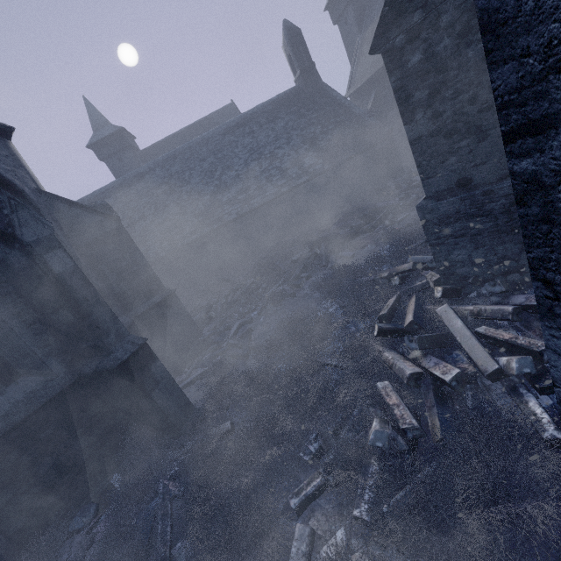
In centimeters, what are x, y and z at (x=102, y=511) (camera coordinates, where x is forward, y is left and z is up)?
(515, 326, -424)

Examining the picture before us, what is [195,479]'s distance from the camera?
4441mm

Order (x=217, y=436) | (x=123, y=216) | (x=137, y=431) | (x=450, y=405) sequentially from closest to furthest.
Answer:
(x=450, y=405)
(x=217, y=436)
(x=137, y=431)
(x=123, y=216)

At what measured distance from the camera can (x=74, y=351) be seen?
524 cm

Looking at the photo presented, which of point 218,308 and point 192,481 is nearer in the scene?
point 192,481

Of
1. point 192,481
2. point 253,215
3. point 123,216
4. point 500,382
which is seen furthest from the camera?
point 123,216

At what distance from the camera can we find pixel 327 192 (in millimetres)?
18031

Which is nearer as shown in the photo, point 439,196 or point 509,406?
point 509,406

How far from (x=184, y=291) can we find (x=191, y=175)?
331 inches

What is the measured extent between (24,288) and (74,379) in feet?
6.03

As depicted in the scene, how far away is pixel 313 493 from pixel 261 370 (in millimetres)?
2951

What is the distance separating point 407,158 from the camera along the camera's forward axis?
23.6 m

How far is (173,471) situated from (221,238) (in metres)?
14.3

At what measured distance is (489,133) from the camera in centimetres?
397

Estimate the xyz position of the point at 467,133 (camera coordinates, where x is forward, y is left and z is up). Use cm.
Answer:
(410, -273, 214)

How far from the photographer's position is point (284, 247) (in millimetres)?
14828

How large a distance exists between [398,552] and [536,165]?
3333mm

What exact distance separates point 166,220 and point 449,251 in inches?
681

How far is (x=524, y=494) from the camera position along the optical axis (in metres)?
2.69

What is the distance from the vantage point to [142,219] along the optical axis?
1894cm

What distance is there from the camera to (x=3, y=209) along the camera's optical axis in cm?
421

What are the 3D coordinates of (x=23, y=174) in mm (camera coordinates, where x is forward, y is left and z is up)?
(6594, 6048, 2483)
